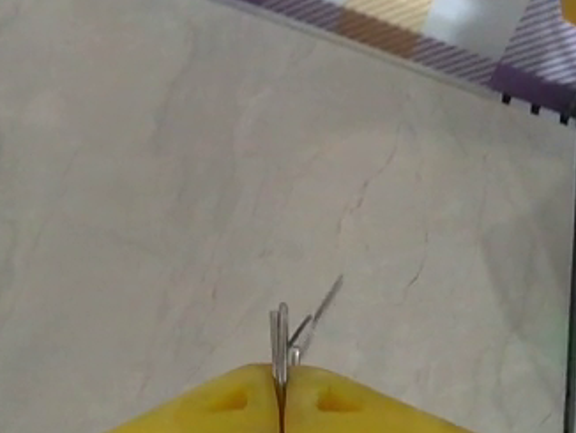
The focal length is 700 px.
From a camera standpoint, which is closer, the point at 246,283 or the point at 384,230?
the point at 246,283

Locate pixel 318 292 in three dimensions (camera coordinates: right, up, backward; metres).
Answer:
(0.021, -0.052, -0.496)

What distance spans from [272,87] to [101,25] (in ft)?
0.556

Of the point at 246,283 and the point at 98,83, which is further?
the point at 98,83

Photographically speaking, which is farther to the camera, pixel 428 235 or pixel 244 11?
pixel 244 11

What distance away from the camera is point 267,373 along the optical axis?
8.9 cm

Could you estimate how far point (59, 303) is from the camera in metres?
0.454

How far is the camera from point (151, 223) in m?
0.504

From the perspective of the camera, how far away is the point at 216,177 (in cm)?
54.0

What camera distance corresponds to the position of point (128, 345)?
17.57 inches

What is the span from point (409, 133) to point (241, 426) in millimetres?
551

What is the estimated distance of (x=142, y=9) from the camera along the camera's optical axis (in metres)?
0.646

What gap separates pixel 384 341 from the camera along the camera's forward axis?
18.97 inches

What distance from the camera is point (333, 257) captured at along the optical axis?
0.516m

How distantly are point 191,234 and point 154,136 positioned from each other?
0.322 ft

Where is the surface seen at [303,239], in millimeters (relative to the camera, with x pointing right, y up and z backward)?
(11, -16, -519)

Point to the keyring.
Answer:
(283,341)

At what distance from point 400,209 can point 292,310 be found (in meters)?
0.132
